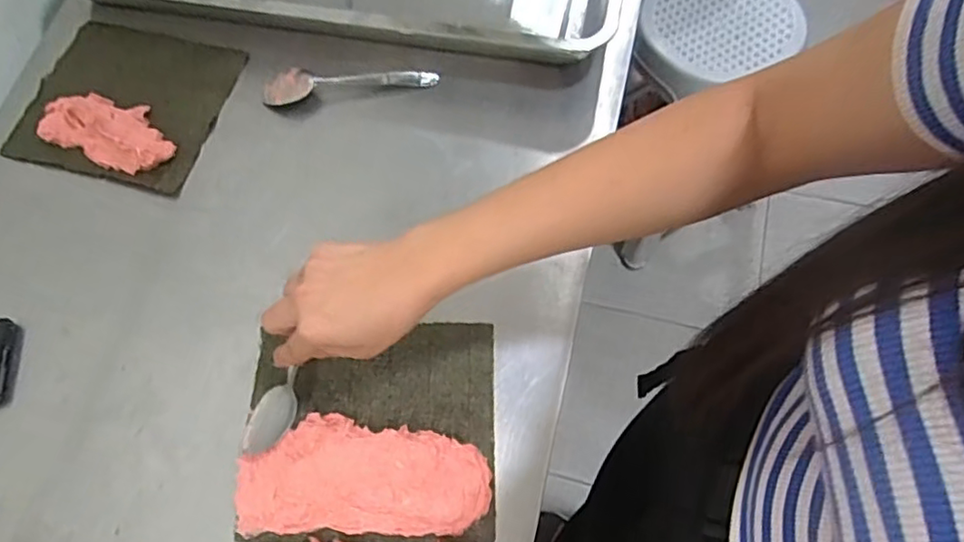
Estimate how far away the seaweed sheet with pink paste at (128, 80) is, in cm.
61.5
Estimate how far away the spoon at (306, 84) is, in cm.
60.3
